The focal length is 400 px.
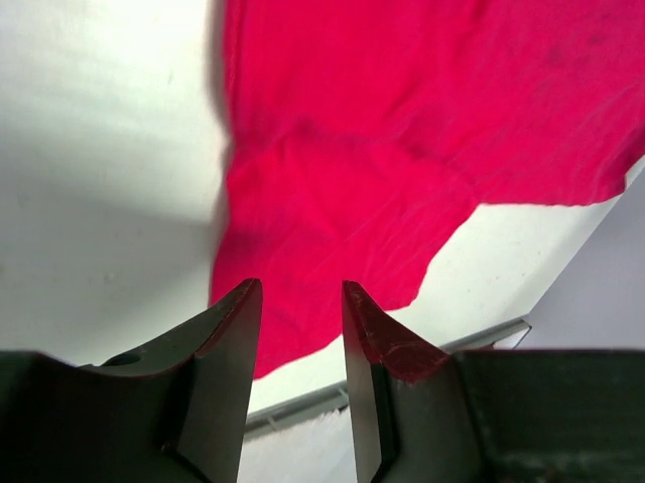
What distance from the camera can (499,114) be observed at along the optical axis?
0.805ft

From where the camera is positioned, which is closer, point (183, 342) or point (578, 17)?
point (183, 342)

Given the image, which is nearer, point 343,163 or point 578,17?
point 343,163

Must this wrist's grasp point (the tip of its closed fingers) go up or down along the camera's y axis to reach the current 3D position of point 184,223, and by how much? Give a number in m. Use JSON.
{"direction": "up", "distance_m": 0.025}

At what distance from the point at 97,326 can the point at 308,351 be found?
15.1 cm

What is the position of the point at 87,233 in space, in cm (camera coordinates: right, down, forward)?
(-7.8, -0.4, 13.4)

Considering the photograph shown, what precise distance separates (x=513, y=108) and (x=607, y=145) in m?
0.244

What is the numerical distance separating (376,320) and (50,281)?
0.370 ft

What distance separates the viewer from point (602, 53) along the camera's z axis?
0.285 m

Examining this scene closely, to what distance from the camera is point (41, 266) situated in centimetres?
13.1

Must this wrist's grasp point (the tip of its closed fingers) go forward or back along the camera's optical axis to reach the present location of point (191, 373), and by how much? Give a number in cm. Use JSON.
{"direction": "back", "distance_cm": 7.9}

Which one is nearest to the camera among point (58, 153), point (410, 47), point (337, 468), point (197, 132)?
point (58, 153)

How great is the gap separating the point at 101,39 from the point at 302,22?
6.3cm

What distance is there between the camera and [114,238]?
5.56 inches

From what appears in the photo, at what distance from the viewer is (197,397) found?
2.85 inches

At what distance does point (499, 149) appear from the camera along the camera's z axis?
27.2cm

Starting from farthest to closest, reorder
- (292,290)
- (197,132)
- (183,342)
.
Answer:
(292,290), (197,132), (183,342)

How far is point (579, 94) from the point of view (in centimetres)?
30.1

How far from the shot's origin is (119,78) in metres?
0.113

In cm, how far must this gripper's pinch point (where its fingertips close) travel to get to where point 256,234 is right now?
4.3

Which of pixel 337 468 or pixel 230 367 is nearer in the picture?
pixel 230 367

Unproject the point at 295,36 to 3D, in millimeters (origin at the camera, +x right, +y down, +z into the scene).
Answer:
(-7, -71, 134)

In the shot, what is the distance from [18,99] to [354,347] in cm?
10.8

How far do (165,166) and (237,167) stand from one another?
2.8cm

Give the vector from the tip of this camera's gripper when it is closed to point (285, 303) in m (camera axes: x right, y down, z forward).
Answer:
(-0.011, 0.016, 0.077)

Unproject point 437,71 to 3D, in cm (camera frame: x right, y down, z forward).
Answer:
(5.8, -8.2, 18.6)

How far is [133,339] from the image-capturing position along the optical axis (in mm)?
174
